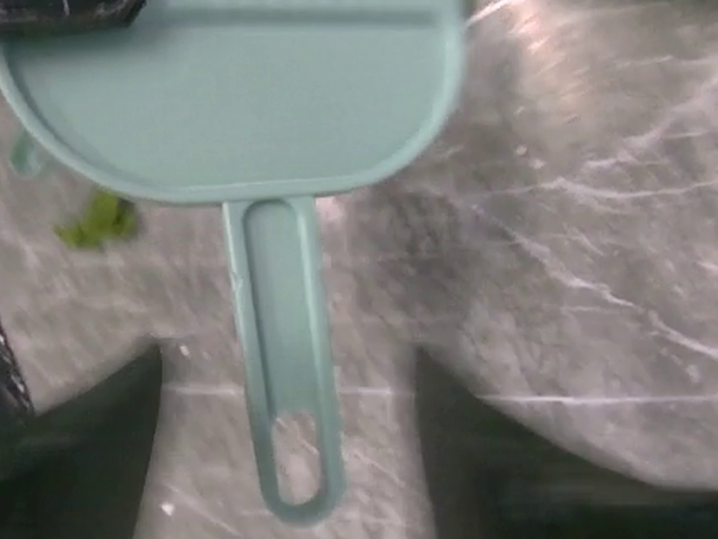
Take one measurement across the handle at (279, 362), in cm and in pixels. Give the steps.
Real size ≈ 2.0 cm
Edges: (246, 366), (330, 356)
Size in pixels = sqrt((330 - 246)^2 + (366 - 356)^2) = 85 px
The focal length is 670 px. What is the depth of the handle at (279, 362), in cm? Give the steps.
Distance from the camera = focal length * real size / size in pixels = 670 * 2.0 / 85 = 15.8 cm
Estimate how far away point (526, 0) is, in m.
0.320
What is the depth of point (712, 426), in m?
0.307
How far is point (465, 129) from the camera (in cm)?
33.7
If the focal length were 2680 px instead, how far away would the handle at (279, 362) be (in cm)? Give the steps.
Distance from the camera = focal length * real size / size in pixels = 2680 * 2.0 / 85 = 63.1 cm
